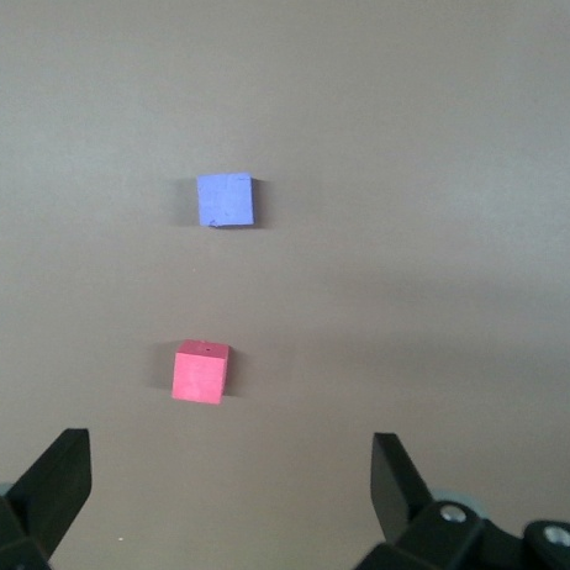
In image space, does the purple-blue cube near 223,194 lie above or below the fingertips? In the image, the purple-blue cube near 223,194 is above the fingertips.
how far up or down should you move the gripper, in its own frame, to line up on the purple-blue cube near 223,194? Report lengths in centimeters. Shift 13 cm up.
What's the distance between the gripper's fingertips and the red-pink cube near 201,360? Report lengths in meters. I estimate 0.42 m.
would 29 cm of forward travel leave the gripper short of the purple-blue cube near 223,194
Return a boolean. true
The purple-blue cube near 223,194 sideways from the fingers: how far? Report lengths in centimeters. Something like 3 cm left.
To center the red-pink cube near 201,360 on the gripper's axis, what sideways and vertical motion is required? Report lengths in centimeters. The gripper should go 6 cm left and 7 cm down.
